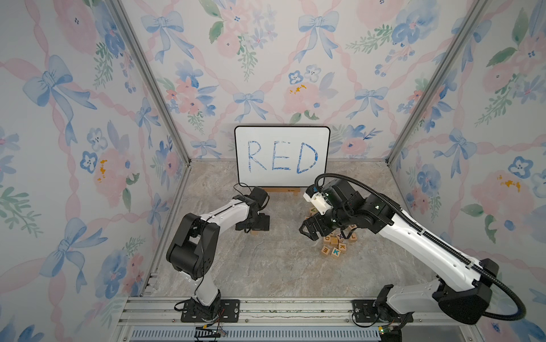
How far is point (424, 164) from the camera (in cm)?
99.4
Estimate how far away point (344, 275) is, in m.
0.842
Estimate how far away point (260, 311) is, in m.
0.771
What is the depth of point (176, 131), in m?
1.100
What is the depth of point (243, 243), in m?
0.924
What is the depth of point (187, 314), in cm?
75.0
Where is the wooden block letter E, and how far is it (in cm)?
(325, 250), 87.5 cm
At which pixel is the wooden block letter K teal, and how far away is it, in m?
(335, 253), 0.869 m
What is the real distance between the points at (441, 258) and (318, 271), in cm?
50.5
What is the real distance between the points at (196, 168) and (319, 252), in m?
0.800
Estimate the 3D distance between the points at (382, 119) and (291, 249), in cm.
77.5
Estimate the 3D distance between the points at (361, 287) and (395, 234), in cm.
46.7
